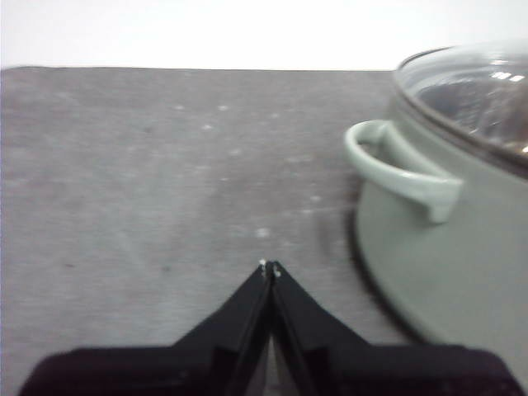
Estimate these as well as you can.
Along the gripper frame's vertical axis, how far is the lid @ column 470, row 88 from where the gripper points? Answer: up 4.9 centimetres
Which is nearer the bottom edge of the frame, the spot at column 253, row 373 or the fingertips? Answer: the spot at column 253, row 373
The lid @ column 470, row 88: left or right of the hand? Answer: right
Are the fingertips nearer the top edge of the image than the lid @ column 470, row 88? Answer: no
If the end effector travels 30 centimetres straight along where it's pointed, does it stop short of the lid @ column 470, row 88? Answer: no
